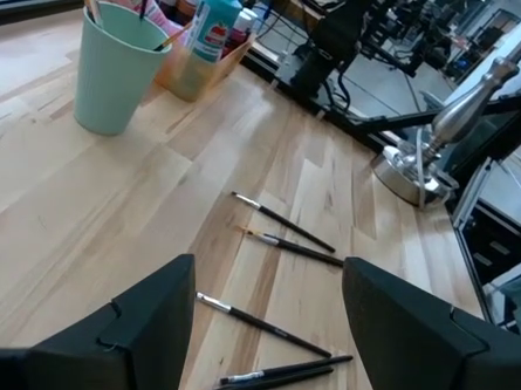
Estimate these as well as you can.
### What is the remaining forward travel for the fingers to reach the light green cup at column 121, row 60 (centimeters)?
25.9 cm

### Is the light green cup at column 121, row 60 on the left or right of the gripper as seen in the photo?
left

